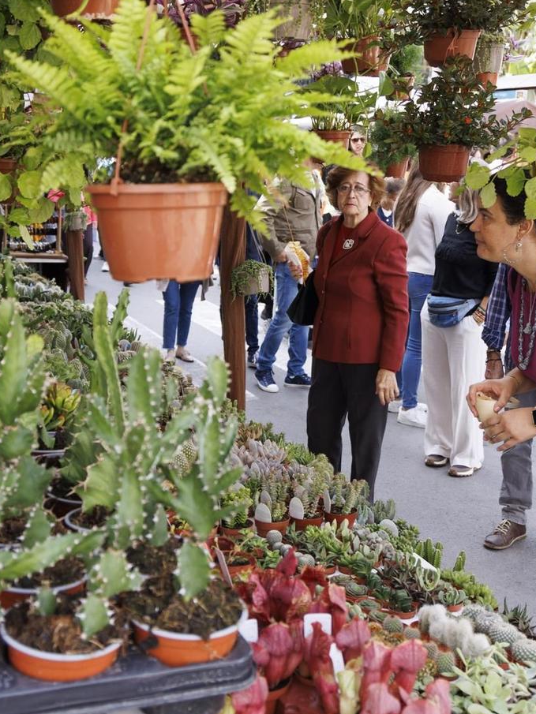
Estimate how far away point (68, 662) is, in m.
1.259
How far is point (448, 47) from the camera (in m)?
3.602
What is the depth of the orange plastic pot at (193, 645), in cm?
131.3
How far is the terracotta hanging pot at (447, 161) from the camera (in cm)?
362.1
